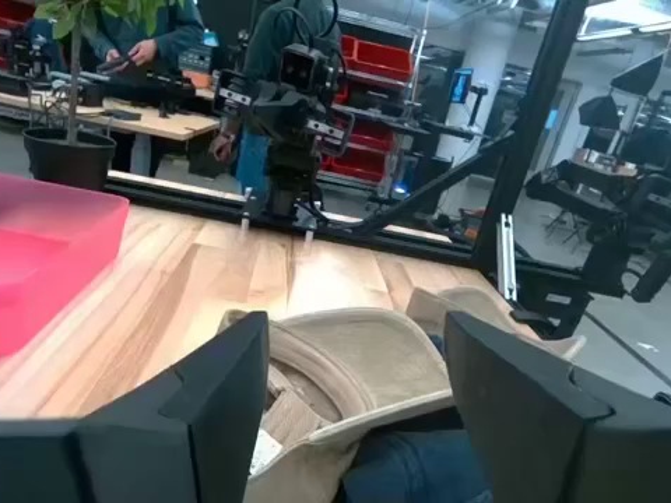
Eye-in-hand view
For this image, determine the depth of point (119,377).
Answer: around 13.7 inches
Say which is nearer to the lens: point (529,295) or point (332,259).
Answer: point (332,259)
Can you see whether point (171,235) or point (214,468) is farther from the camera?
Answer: point (171,235)
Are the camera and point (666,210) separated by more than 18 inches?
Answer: yes
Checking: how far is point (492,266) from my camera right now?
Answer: around 32.2 inches
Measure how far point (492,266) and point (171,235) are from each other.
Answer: around 21.6 inches
